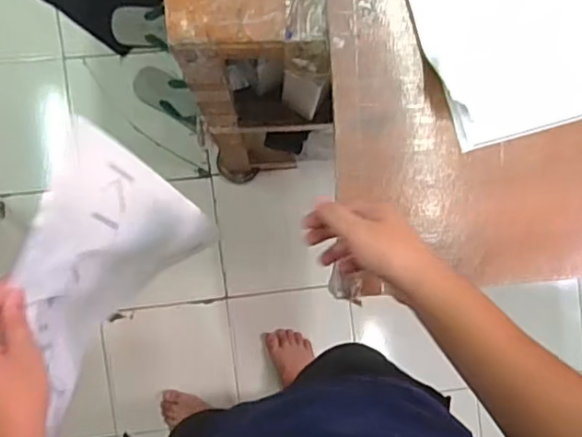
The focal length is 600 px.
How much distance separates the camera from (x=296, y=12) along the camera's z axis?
69.5cm

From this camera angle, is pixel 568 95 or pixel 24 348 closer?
pixel 24 348

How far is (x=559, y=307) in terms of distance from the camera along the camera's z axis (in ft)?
4.884

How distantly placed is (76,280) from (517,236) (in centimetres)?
47.2

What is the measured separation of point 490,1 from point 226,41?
297mm

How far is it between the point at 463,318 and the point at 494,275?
0.636 ft

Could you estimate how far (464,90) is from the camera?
2.179ft

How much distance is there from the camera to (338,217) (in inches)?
21.45

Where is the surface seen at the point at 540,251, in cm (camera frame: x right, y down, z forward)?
(29.1, 4.0, 67.3)

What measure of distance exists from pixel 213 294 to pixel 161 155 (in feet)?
1.214

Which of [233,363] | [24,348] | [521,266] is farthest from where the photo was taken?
[233,363]

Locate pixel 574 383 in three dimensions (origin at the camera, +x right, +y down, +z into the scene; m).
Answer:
(0.220, 0.128, 0.432)

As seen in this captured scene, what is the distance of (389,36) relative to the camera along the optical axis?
2.236 feet

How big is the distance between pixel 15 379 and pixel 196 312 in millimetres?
1039

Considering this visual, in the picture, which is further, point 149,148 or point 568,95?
point 149,148

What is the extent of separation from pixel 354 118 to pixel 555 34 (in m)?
0.255

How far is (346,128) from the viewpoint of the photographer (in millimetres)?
674

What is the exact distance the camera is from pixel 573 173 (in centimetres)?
68.3

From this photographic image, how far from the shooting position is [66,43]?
1.531 m

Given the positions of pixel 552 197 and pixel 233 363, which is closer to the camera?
pixel 552 197

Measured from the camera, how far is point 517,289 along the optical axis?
1526mm

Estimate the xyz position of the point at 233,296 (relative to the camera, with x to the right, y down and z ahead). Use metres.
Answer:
(-0.136, 0.201, 1.485)

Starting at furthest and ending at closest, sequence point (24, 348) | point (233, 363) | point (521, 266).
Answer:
1. point (233, 363)
2. point (521, 266)
3. point (24, 348)
